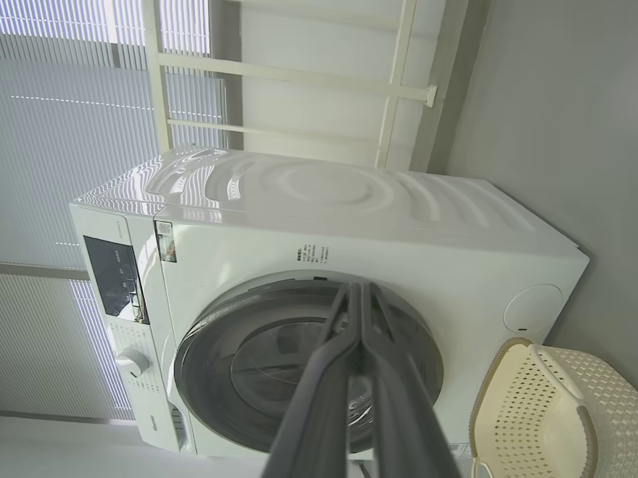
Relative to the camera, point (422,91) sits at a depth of 1.029 m.
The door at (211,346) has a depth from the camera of 0.521 m.
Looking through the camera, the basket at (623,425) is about 0.324 m away.
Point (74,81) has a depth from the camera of 1.277 m.
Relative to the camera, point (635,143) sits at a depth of 0.421 m.
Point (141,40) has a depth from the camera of 1.189 m.
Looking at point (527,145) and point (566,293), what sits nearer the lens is point (566,293).
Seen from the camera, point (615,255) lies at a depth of 0.441 m.
